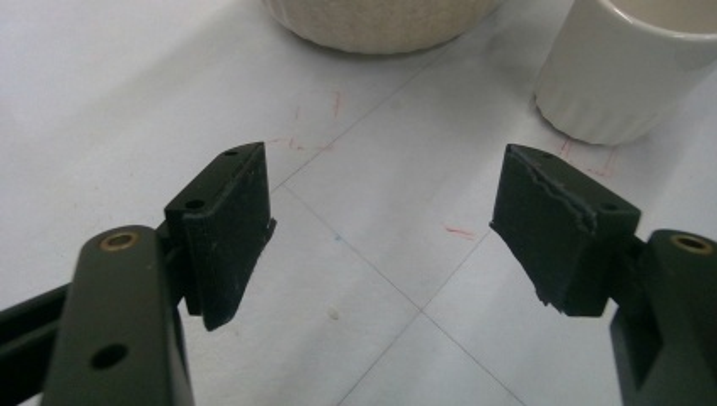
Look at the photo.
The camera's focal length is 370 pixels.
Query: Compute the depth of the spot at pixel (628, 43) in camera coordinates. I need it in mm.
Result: 142 mm
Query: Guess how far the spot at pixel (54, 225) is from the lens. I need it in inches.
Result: 7.1 in
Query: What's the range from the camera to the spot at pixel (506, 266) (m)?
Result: 0.165 m
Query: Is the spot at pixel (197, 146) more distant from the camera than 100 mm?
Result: yes
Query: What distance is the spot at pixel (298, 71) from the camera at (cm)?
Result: 22.9 cm
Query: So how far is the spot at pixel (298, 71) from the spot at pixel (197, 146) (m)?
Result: 0.077 m
